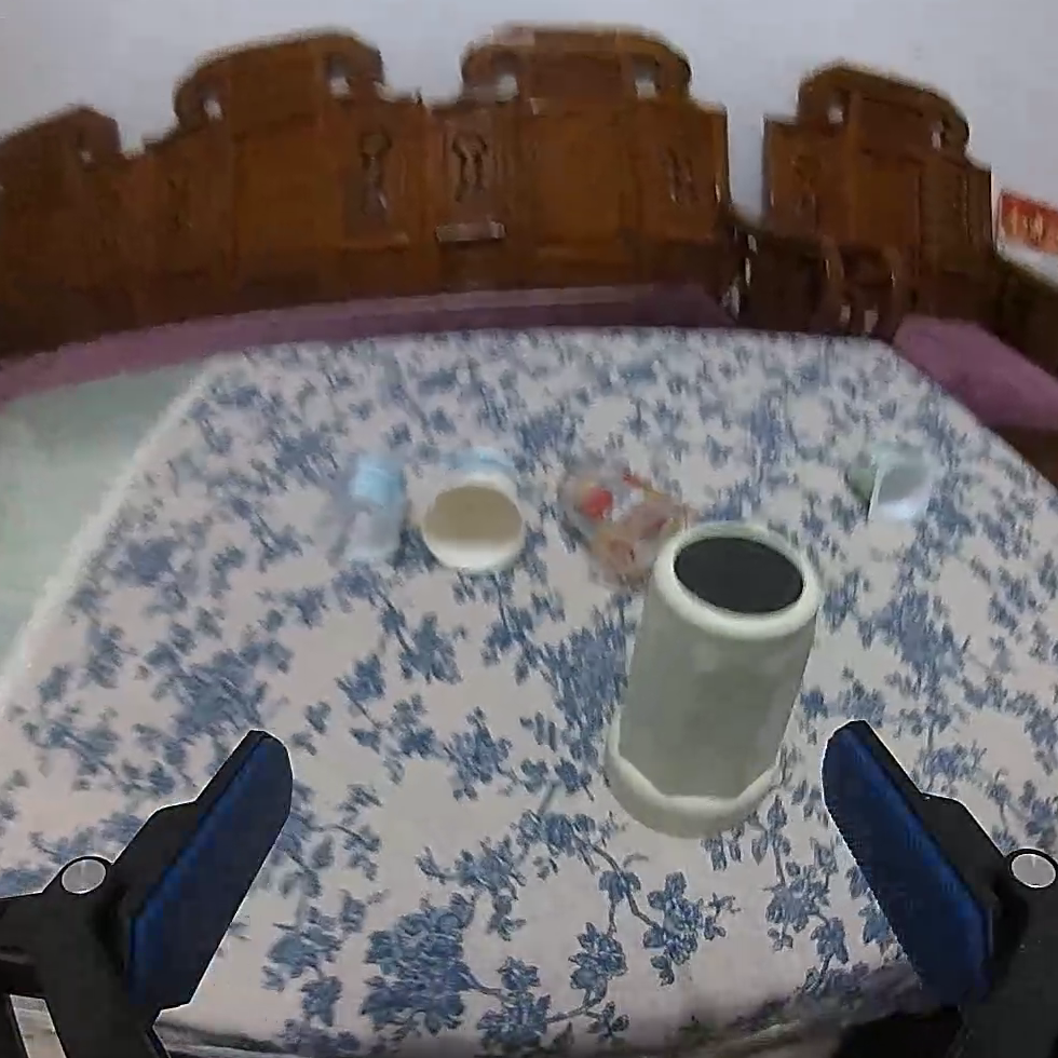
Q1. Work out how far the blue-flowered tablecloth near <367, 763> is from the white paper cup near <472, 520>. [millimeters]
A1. 184 mm

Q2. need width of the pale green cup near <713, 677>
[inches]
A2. 2.9 in

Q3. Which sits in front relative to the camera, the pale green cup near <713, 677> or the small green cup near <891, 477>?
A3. the pale green cup

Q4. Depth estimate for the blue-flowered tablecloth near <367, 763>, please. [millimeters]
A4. 332 mm

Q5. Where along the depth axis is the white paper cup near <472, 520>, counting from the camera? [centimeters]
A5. 45.1 cm

